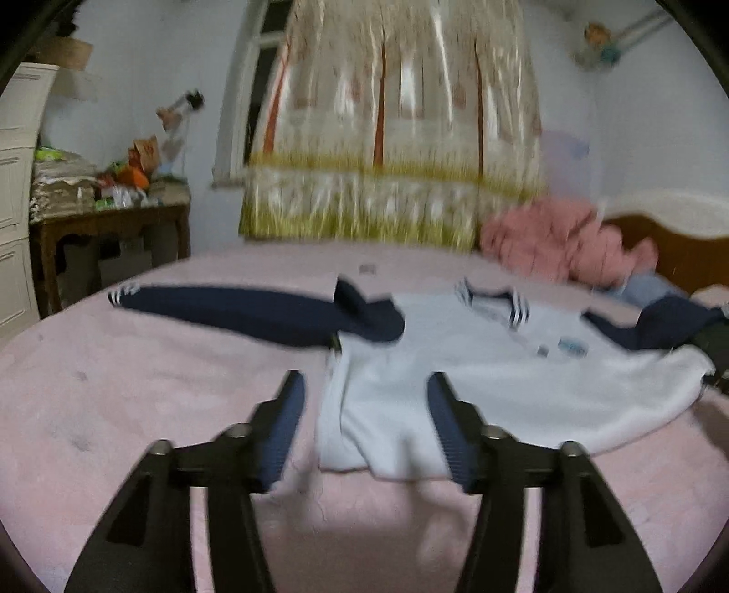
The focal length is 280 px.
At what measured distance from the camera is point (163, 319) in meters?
0.359

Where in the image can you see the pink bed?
[114, 411]

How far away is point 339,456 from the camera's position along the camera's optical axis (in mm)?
171

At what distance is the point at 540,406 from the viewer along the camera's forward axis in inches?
8.76

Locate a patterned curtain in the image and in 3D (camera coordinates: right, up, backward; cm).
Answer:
(397, 137), at (15.8, 77.4, -113.1)

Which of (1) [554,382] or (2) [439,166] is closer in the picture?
(1) [554,382]

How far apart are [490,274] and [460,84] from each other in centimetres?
94.2

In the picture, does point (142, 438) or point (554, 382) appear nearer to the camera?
point (142, 438)

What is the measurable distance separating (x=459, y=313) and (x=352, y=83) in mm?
1210

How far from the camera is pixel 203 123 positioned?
44.62 inches

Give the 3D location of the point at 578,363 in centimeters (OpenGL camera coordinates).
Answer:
(31.1, -8.5, -31.0)

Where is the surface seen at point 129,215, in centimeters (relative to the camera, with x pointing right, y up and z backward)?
(-103.6, 39.1, -86.9)

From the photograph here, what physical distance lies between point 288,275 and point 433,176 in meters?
0.864

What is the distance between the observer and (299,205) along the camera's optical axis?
3.845ft

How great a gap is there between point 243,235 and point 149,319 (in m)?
0.911

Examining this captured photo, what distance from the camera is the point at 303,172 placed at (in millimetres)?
1128

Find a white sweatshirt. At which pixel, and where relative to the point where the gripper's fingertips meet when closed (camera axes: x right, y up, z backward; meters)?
(479,379), offset (0.124, -0.045, -0.144)

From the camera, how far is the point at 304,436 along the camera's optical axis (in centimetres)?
19.3

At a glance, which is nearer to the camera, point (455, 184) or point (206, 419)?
point (206, 419)

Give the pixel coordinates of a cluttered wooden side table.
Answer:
(110, 215)

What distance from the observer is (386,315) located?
421mm
